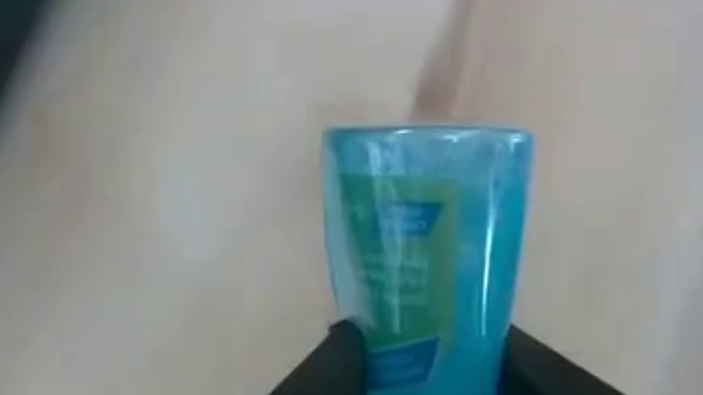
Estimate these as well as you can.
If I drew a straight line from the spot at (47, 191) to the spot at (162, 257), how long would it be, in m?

0.032 m

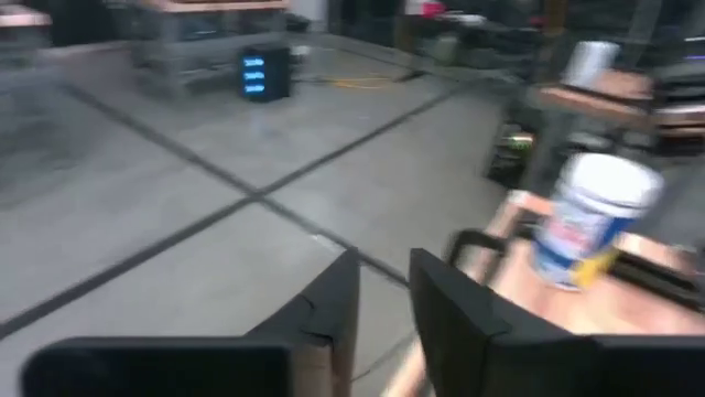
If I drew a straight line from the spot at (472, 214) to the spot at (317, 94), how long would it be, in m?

2.162 m

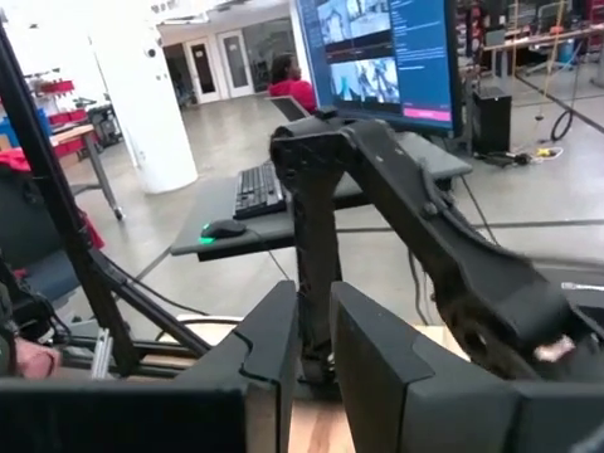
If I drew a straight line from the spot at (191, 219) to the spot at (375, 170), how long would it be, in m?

0.933 m

